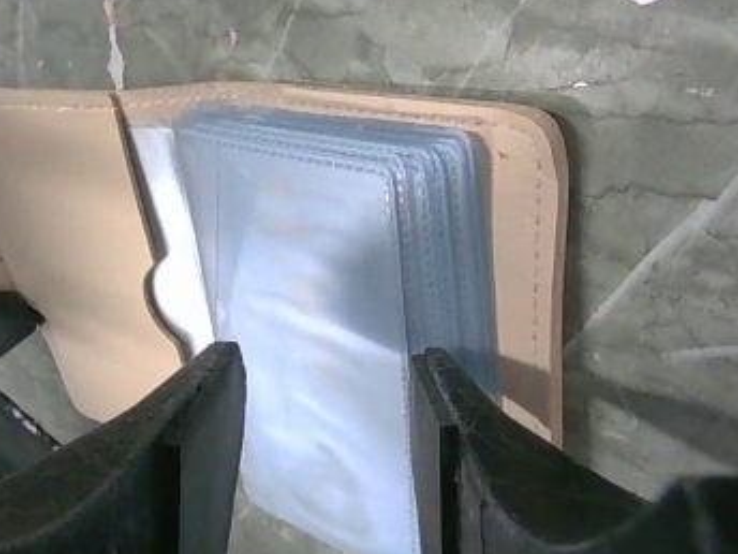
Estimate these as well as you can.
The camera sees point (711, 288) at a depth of 4.9 inches.
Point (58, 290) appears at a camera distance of 8.8 inches.
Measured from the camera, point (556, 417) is 5.9 inches away.
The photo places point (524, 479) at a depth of 3.4 inches.
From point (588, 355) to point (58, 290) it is 5.7 inches.
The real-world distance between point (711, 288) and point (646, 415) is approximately 1.1 inches.
